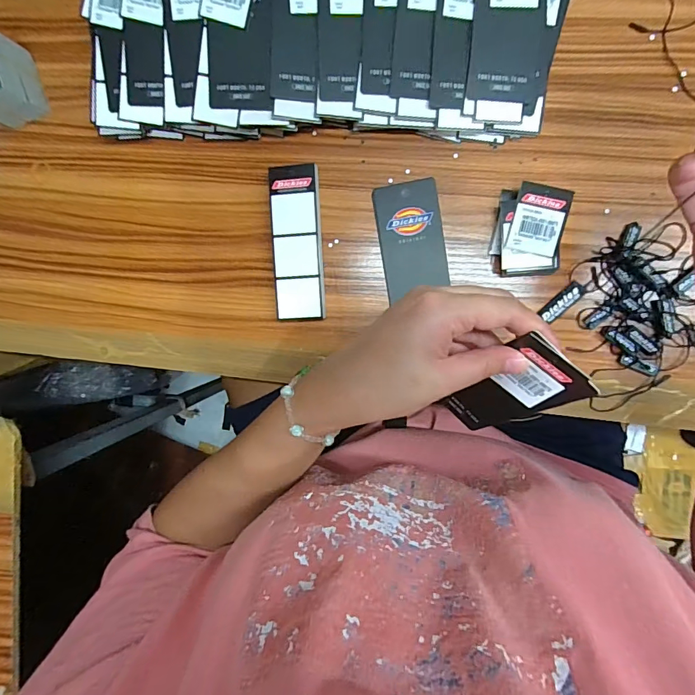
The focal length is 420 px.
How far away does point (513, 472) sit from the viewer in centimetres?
28.4

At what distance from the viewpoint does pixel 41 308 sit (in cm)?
37.7

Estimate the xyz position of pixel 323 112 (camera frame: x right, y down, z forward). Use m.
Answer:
(-0.018, -0.177, 0.313)

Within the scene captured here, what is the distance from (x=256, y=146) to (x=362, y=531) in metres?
0.300

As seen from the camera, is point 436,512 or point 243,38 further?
point 243,38

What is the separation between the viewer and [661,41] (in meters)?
0.300

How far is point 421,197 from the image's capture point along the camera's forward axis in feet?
1.074

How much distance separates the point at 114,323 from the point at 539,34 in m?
0.402

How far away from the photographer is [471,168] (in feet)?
1.058

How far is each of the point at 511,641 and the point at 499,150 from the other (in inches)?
12.42

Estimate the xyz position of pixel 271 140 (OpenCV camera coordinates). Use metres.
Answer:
(-0.062, -0.168, 0.338)

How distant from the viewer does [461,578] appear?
0.211 meters

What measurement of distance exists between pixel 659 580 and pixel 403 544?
120 mm

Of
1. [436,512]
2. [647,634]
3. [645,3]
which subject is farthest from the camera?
[645,3]

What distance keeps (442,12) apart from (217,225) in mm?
229

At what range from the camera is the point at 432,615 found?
0.192 metres

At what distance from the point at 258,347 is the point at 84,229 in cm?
18.7

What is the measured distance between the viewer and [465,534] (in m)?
0.237

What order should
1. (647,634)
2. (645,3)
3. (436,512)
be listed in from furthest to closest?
(645,3) → (436,512) → (647,634)

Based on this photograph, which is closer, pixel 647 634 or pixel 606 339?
pixel 647 634

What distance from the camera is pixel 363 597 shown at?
0.190m

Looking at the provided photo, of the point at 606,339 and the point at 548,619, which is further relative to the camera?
the point at 606,339

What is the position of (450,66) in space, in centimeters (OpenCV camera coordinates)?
(7.4, -20.2, 29.9)
